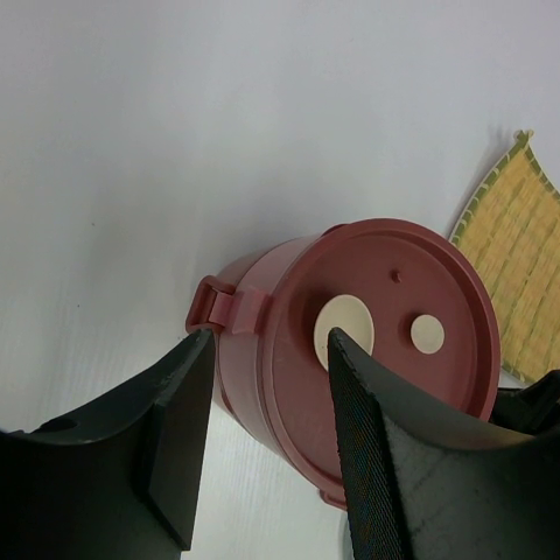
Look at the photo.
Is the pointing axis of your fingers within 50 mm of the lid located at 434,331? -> no
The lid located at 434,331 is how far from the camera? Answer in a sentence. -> It's 244 mm away.
